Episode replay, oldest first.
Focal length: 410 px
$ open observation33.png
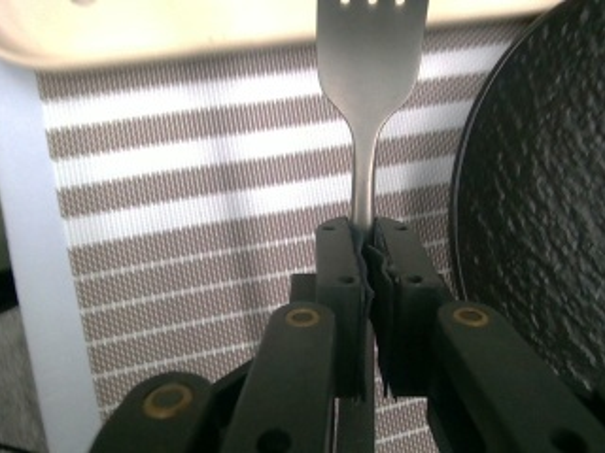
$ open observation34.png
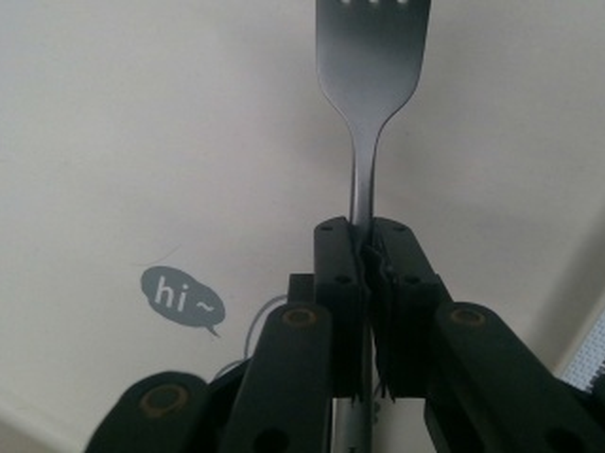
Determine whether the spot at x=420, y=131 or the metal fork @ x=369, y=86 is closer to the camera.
The metal fork @ x=369, y=86
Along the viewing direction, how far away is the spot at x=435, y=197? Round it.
13 centimetres
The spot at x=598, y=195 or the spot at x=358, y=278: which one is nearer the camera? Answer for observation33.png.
The spot at x=358, y=278
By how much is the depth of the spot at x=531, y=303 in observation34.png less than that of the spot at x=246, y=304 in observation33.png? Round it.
4 centimetres
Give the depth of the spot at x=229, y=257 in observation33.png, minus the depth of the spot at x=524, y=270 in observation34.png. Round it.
4 centimetres
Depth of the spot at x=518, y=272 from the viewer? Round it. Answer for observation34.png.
12 centimetres
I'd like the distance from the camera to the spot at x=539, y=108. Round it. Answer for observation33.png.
16 centimetres
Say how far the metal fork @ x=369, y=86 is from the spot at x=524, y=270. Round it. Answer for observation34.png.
8 centimetres
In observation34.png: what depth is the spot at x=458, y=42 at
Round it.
12 centimetres
